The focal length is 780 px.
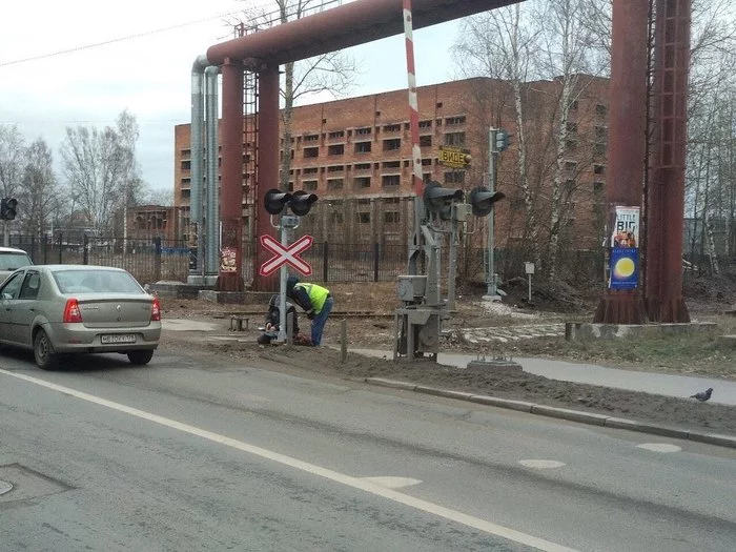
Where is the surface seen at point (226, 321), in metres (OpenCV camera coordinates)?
(-3.72, 1.19, 20.52)

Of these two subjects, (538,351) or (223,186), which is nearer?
(538,351)

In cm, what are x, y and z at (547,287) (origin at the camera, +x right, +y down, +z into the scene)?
(760, 49, 3303)

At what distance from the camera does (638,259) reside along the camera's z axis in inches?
690

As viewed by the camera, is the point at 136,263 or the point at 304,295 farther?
the point at 136,263

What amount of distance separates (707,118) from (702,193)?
7705 millimetres

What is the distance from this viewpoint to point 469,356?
1467cm

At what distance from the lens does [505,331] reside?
64.5 feet

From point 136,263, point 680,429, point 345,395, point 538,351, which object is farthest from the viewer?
point 136,263

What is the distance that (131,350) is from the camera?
12.3 m

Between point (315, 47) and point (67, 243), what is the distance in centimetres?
1617

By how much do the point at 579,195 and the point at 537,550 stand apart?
36106mm

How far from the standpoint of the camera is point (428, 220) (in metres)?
12.6

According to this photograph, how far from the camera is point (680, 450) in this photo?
25.7ft

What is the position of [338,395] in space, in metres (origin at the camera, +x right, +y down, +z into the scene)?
(-0.40, 1.61, 10.48)

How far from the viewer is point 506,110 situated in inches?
1531

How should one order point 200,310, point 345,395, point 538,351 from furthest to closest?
point 200,310, point 538,351, point 345,395

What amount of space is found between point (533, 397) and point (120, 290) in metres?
6.63

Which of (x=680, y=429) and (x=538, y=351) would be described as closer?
(x=680, y=429)

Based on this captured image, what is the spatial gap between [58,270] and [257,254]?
45.6 ft

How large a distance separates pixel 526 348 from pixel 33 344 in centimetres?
912

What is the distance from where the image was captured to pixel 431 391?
10781 millimetres

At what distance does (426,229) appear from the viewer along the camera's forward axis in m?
12.5
